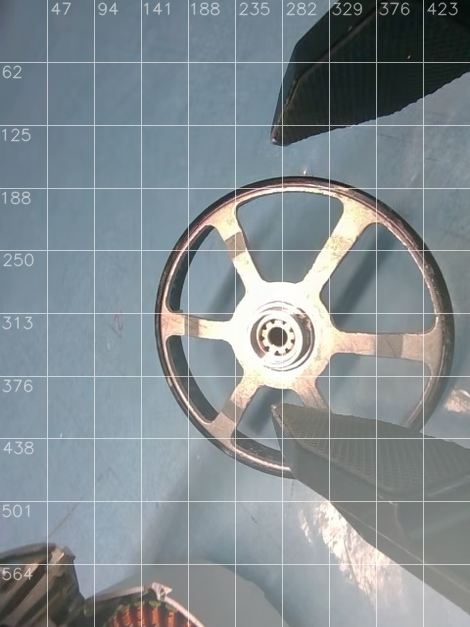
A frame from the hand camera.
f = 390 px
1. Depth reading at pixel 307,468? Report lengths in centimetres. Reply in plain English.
The depth is 7.6 centimeters.
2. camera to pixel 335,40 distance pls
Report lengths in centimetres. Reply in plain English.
Roughly 6.7 centimeters.
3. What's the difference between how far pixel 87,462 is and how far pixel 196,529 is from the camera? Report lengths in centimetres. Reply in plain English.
Roughly 4.0 centimeters farther from the camera.
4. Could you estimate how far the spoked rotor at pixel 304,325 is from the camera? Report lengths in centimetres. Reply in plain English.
10.2 centimeters or so.
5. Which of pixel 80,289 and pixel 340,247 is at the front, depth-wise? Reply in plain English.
It's pixel 340,247.
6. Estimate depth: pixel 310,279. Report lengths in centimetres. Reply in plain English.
I'd say 10.0 centimeters.
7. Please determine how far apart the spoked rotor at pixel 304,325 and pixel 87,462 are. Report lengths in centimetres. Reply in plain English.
I'd say 14.0 centimeters.
